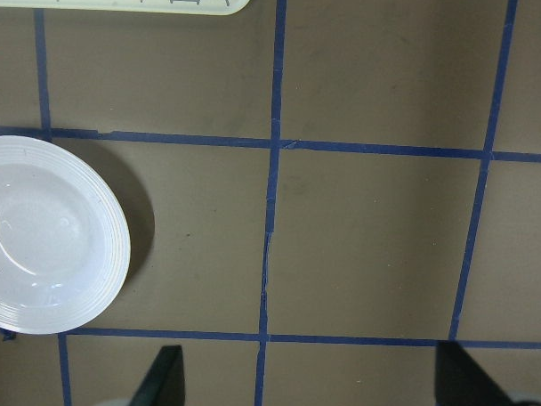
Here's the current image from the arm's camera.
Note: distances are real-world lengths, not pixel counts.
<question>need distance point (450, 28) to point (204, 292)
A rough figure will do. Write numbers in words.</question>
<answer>forty centimetres</answer>
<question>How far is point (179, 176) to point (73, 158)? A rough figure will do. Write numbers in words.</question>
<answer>eleven centimetres</answer>
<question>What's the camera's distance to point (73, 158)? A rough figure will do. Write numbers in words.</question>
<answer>forty-two centimetres</answer>
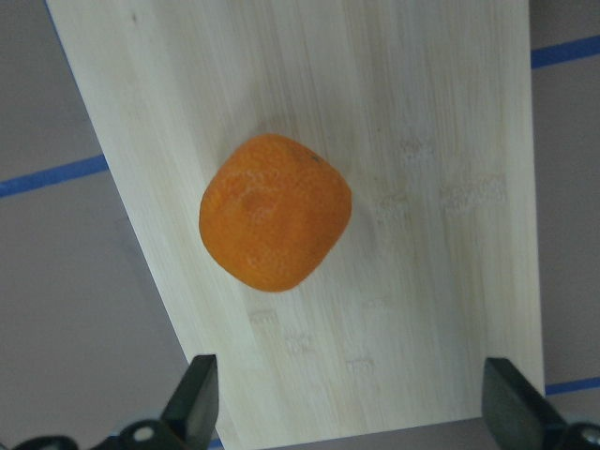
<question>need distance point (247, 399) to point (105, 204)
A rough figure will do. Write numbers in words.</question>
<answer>seventeen centimetres</answer>
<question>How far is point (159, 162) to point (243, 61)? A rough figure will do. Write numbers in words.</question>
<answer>eight centimetres</answer>
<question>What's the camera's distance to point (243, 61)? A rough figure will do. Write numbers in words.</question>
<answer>twenty-three centimetres</answer>
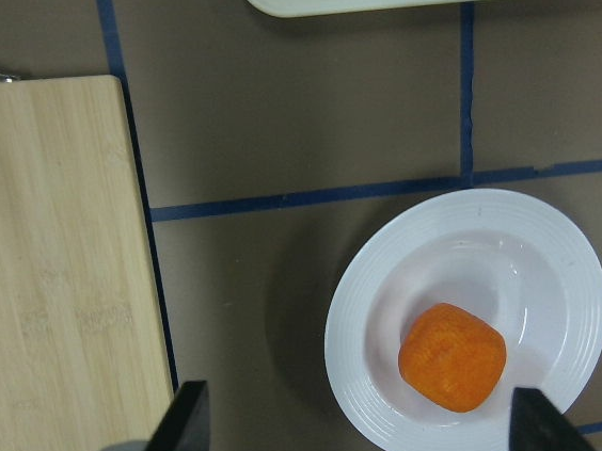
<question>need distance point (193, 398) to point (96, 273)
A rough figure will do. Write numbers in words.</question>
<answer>twenty-four centimetres</answer>
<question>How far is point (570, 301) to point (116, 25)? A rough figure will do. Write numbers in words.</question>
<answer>thirty-eight centimetres</answer>
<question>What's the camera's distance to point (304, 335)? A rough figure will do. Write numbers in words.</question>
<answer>thirty-nine centimetres</answer>
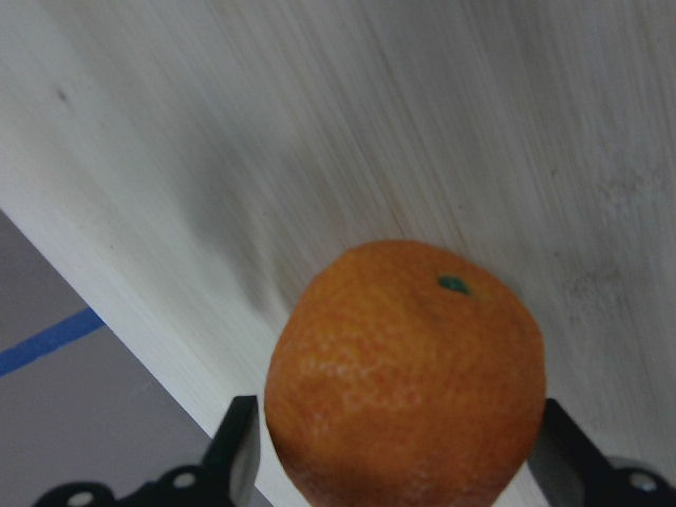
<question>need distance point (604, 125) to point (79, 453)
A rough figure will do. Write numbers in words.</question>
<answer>twenty-five centimetres</answer>
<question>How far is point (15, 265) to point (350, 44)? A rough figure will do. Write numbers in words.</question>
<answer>fourteen centimetres</answer>
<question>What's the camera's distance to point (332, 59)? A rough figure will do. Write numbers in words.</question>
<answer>thirteen centimetres</answer>
